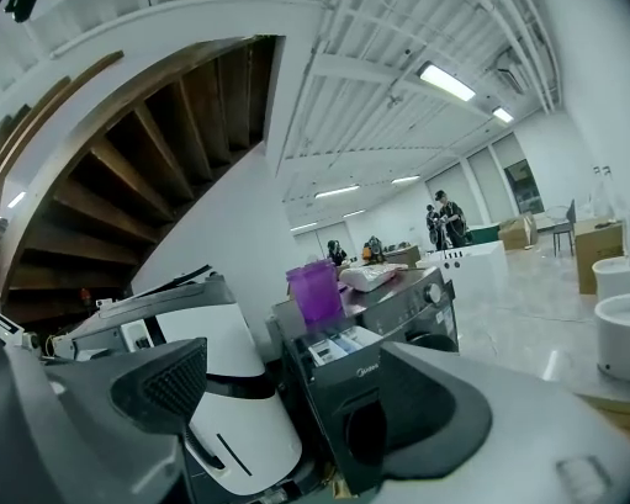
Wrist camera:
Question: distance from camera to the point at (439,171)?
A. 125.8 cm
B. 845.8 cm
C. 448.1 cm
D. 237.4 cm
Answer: C.

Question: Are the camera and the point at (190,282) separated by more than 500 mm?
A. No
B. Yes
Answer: B.

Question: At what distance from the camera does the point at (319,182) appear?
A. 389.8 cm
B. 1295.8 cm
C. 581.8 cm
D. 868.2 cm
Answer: A.

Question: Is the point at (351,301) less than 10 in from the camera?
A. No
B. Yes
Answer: A.

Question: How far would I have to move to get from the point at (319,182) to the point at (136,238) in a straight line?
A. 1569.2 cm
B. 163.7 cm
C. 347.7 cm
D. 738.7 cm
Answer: C.

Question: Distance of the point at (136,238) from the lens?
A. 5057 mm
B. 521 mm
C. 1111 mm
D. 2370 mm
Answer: C.

